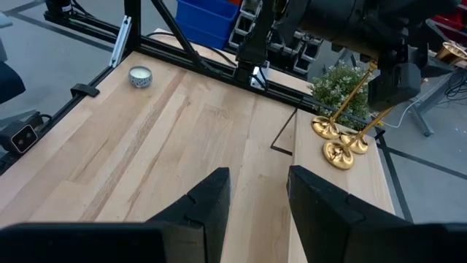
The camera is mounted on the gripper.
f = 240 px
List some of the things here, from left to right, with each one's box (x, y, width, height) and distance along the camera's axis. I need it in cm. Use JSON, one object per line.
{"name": "wooden board", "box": [0, 53, 293, 209], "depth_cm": 57.9}
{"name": "black metal bracket", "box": [70, 83, 30, 14], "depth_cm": 58.8}
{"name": "small patterned bowl", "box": [128, 66, 25, 22], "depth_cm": 63.7}
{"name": "wooden board", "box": [152, 28, 158, 66], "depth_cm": 88.3}
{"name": "blue plastic bin", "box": [176, 0, 63, 38], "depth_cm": 218.0}
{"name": "blue plastic bin", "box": [177, 21, 51, 28], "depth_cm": 235.4}
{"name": "wooden board", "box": [289, 110, 105, 153], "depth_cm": 44.9}
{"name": "green potted plant", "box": [309, 61, 62, 69], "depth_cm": 61.6}
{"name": "gold candlestick", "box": [311, 61, 66, 79], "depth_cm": 50.7}
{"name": "gold candlestick", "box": [323, 107, 70, 63], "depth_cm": 45.8}
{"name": "black metal bracket", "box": [374, 126, 12, 14], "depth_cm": 56.0}

